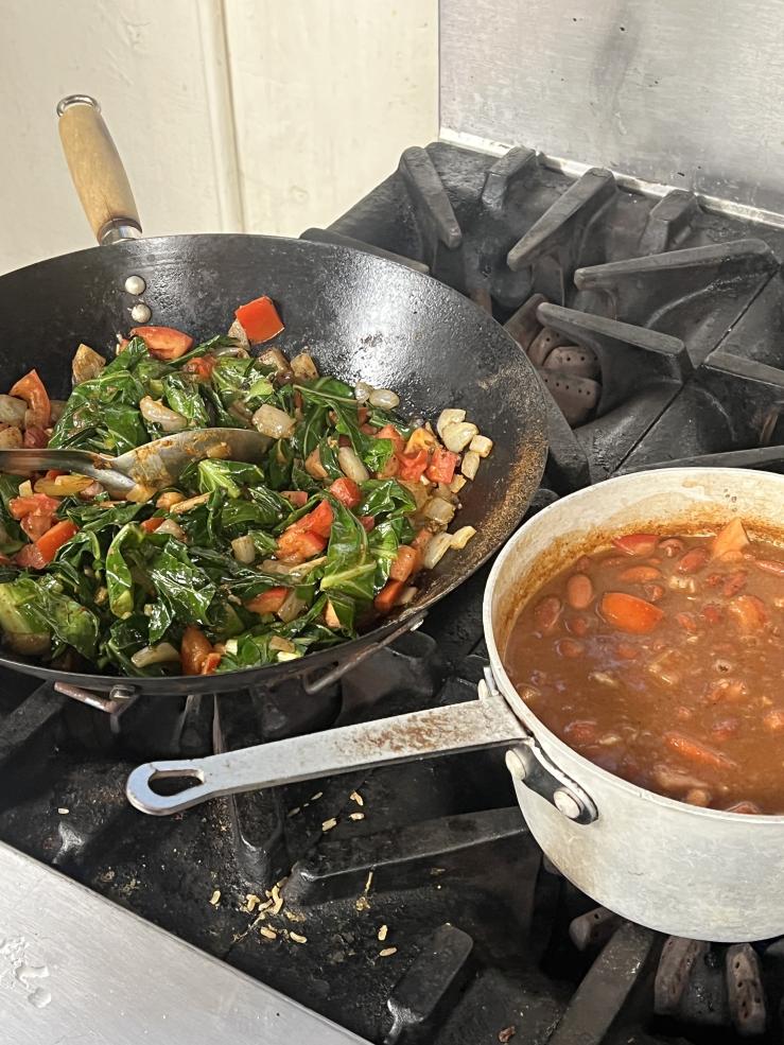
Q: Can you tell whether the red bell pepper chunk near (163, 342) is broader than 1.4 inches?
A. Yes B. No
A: B. No
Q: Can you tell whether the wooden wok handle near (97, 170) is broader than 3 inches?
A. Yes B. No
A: B. No
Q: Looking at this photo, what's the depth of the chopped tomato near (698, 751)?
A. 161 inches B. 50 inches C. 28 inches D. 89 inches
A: C. 28 inches
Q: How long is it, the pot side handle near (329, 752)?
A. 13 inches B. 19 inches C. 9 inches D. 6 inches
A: D. 6 inches
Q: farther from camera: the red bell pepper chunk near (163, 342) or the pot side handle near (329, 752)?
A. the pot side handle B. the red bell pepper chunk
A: B. the red bell pepper chunk
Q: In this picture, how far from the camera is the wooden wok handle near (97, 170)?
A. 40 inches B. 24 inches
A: A. 40 inches
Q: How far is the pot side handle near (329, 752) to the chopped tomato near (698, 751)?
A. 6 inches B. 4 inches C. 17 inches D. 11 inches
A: A. 6 inches
